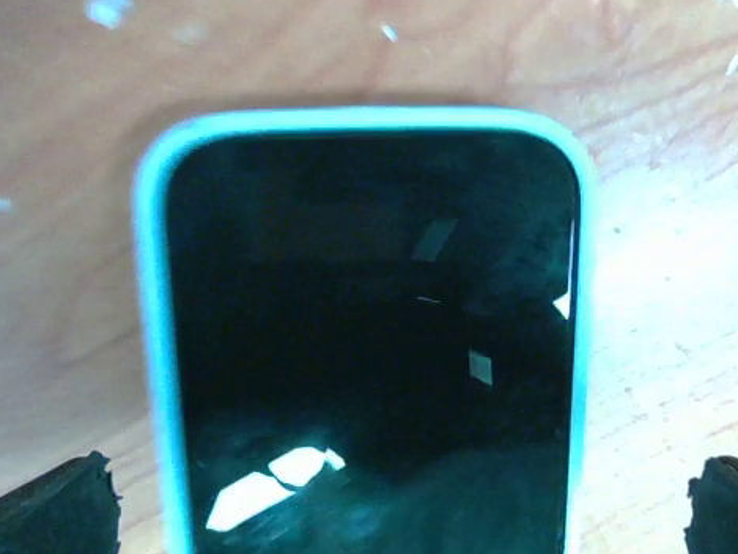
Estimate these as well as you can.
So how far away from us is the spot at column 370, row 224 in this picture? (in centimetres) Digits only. 10.7
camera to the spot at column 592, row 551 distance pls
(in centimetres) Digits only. 13.2
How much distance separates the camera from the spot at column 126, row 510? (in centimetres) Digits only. 12.3
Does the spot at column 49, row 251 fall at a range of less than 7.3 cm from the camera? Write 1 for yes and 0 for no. 0
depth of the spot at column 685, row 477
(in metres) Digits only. 0.129
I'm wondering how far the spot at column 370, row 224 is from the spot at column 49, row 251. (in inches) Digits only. 2.2
